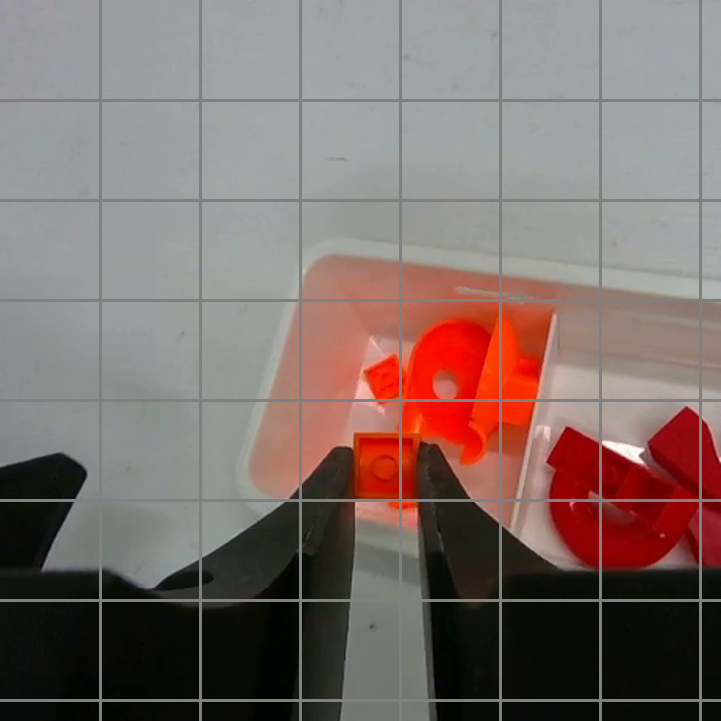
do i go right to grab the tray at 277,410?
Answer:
no
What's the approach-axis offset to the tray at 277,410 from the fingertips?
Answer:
47mm
